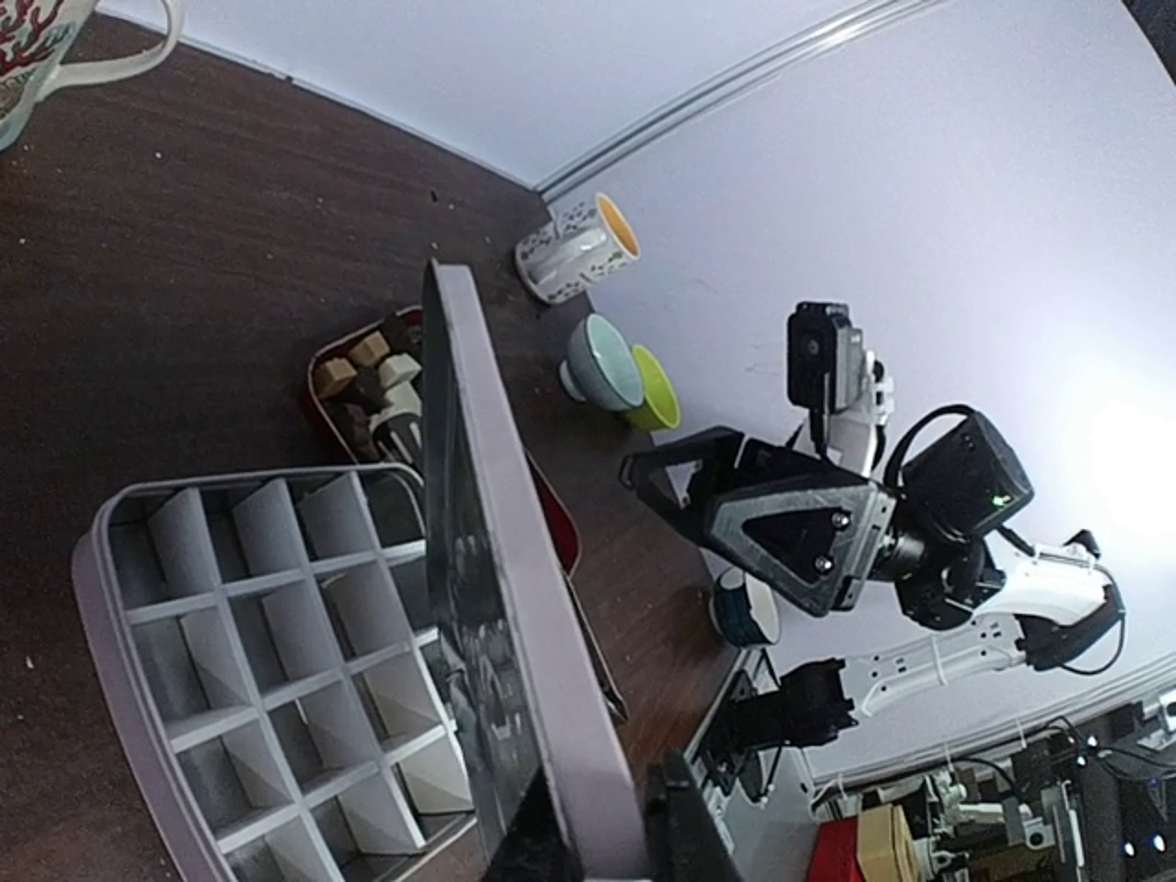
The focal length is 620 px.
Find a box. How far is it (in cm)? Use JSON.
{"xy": [888, 859], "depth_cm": 64.8}
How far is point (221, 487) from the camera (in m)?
0.235
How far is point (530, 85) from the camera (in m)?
0.628
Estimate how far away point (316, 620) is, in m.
0.244
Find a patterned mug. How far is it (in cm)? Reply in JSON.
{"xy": [577, 248], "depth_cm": 63.0}
